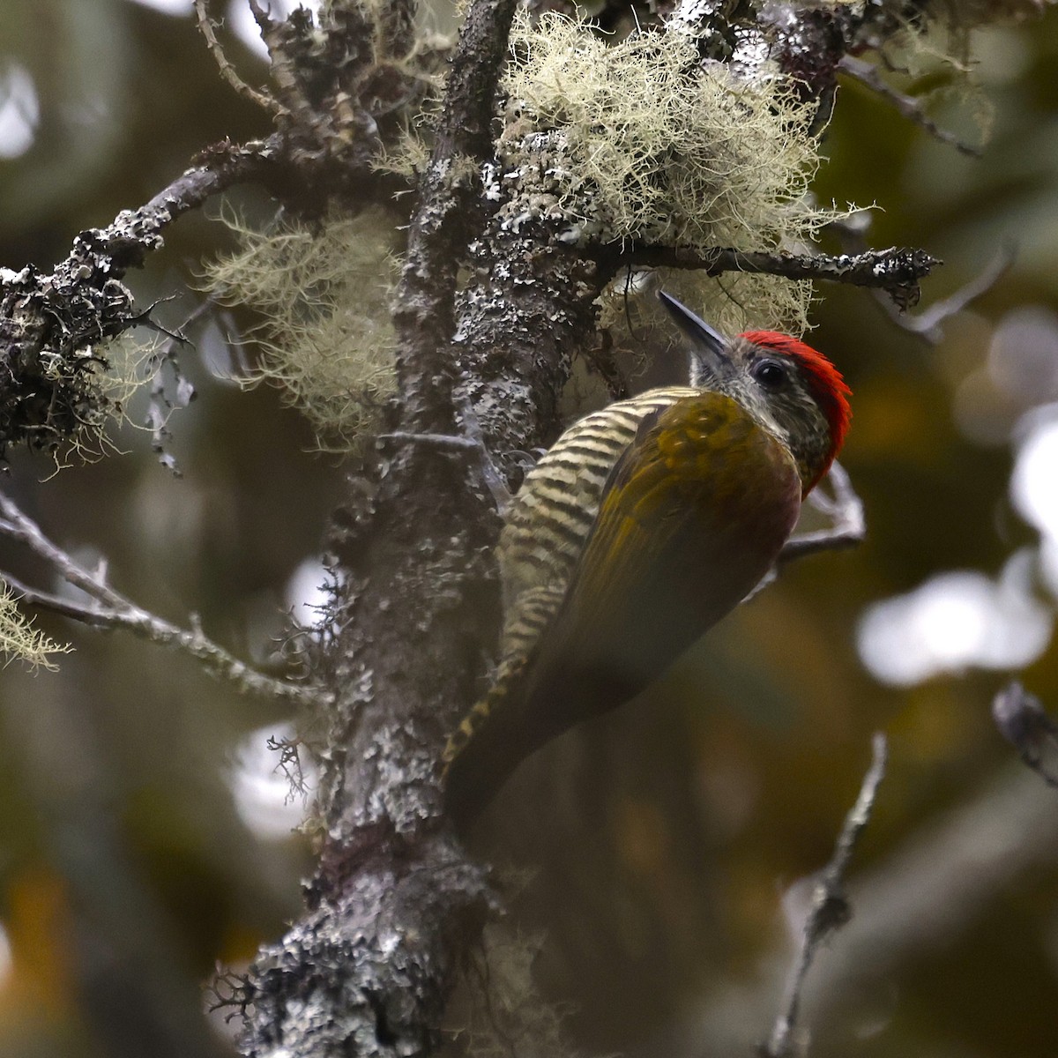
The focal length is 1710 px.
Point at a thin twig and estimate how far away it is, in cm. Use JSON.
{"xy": [784, 264], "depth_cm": 38.6}
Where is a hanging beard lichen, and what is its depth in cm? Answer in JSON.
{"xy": [657, 154], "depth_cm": 39.9}
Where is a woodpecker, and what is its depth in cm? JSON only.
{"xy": [644, 539], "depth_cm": 43.9}
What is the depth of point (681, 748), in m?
0.44
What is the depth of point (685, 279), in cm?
41.8
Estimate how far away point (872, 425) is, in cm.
47.8
